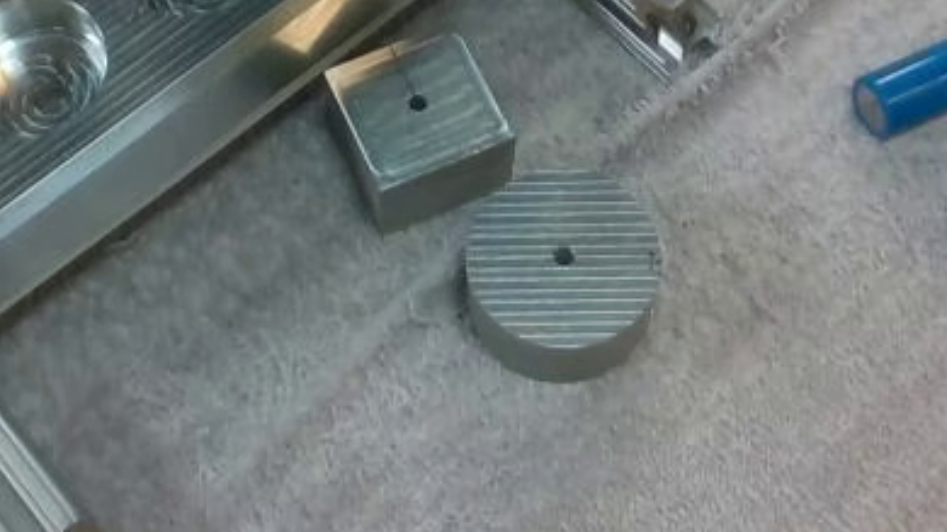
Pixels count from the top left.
grip width for the round disc: 5 cm
the square block width estimate: 4 cm
depth of the round disc: 37 cm
depth of the square block: 39 cm
